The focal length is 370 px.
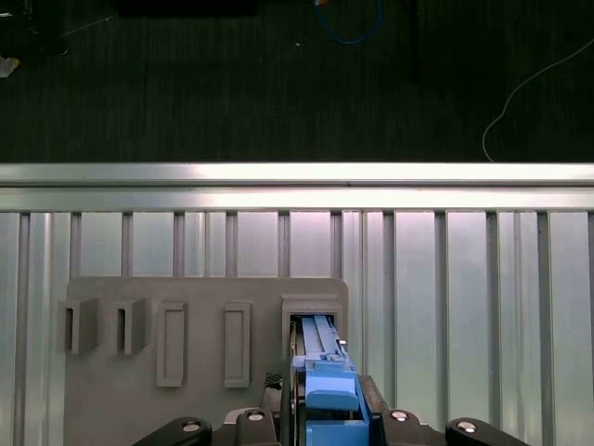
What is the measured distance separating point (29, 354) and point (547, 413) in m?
0.394

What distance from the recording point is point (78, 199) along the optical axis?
27.8 cm

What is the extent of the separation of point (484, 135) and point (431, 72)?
249 millimetres

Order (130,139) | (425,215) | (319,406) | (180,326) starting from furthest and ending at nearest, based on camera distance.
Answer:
(130,139) → (425,215) → (180,326) → (319,406)

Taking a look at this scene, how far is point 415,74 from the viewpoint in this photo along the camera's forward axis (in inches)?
43.07

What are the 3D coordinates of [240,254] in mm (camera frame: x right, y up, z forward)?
(-43, -20, 277)

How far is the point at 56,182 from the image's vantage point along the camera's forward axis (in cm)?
27.7

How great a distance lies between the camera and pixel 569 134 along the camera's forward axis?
109.9 centimetres

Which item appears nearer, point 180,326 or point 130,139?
point 180,326

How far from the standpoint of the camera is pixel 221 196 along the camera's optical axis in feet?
0.915

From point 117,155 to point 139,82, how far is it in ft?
0.745

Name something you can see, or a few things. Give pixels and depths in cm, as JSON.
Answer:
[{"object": "fixture plate", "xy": [111, 390], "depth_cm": 26.6}, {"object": "disk", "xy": [327, 386], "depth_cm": 12.4}]

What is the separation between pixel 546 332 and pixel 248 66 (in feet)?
3.387

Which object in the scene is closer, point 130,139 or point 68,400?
point 68,400

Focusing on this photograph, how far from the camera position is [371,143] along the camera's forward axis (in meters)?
1.080

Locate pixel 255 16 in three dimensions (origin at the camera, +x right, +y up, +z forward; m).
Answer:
(-0.124, 0.630, 1.086)

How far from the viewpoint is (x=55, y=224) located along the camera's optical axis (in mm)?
276

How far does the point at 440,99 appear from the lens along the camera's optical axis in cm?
109.3
